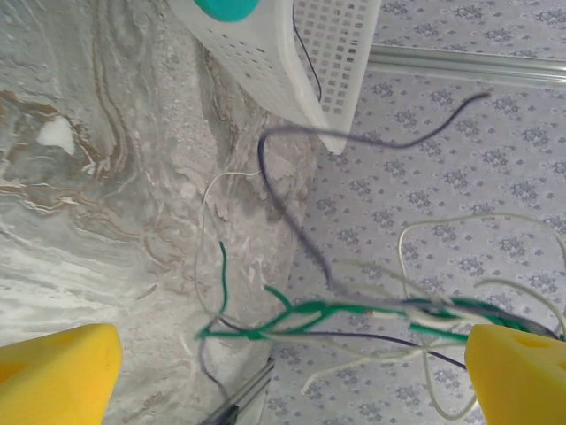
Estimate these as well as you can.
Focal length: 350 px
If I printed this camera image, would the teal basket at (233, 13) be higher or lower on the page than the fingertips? Higher.
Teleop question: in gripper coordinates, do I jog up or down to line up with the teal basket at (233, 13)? Up.
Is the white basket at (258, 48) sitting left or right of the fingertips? Left.
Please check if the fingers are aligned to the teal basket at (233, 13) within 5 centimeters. No.
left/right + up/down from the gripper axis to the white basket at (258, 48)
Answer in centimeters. Left by 2.1 centimeters / up by 7.1 centimeters.
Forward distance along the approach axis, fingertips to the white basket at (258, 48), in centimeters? 16.7 centimeters.
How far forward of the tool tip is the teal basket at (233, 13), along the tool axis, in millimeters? 73 millimeters.
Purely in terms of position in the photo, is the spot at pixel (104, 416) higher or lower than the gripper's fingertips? Lower.
